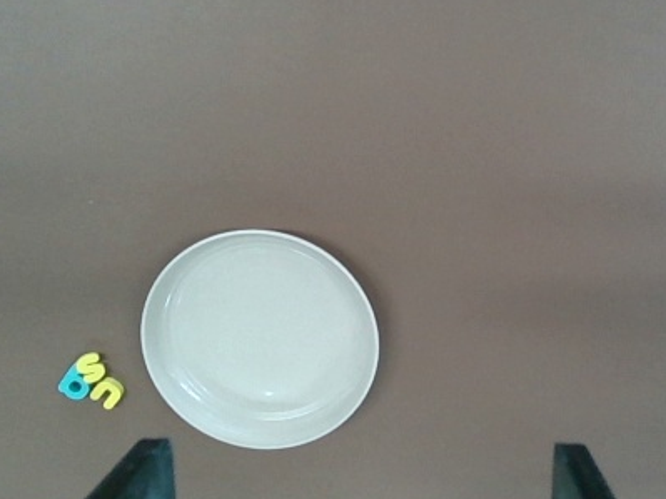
> Not the pixel distance, the real one: how far is the spot at (366, 55) from the spot at (19, 152)? Round it. Spell it out.
Twenty-nine centimetres.
> Estimate the camera's range to the spot at (334, 413). Round it. Spell it out.
Fifty-seven centimetres.
> How far into the scene is the spot at (172, 131), counting from the camera? Round it. Spell it out.
Fifty-three centimetres.
> Estimate the distance between the camera and the spot at (142, 99). Round it. Spell it out.
Fifty-three centimetres.
> What is the Euclidean distance between the spot at (334, 413) and the spot at (172, 131)? Round it. Spell it out.
Twenty-seven centimetres.
